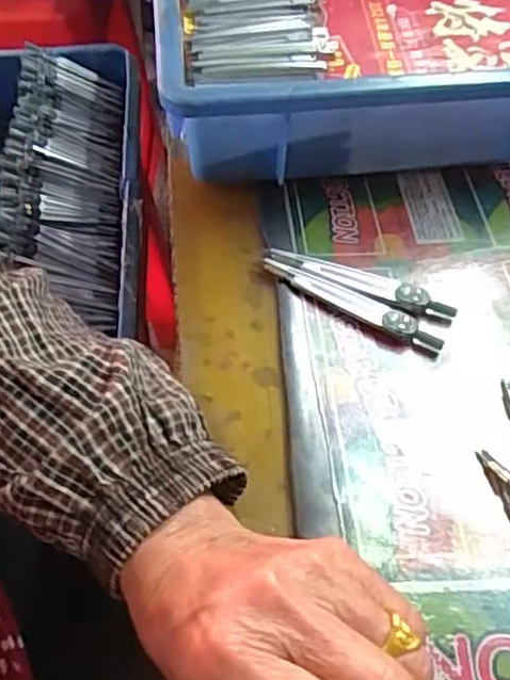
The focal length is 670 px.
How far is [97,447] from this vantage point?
0.895 ft

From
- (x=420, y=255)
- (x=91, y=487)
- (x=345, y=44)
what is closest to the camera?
(x=91, y=487)

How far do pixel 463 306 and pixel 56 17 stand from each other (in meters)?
0.743

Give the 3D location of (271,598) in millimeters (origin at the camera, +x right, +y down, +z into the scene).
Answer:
(5, 78, 206)

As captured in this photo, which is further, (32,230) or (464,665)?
(32,230)

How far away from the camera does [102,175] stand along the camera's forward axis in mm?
633

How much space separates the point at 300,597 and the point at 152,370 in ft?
0.460

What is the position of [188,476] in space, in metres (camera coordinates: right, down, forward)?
(-0.028, 0.057, 0.280)

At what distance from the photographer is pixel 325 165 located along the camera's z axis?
1.417 feet

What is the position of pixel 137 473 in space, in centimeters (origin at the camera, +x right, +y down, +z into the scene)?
(-4.9, 5.5, 27.5)

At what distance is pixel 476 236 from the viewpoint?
0.415 meters

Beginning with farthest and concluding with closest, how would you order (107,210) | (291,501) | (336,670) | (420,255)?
1. (107,210)
2. (420,255)
3. (291,501)
4. (336,670)

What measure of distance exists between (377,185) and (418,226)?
0.040 meters

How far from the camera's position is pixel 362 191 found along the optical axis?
435mm

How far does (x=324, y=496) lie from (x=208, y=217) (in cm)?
19.2

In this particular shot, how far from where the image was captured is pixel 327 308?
1.237 ft

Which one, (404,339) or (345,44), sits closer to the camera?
(404,339)

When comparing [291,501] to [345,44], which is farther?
[345,44]

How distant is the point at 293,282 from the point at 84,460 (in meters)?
0.168

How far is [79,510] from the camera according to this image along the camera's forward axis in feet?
0.882

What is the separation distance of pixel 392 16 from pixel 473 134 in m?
0.194

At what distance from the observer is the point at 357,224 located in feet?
1.375

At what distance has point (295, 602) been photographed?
20.7cm
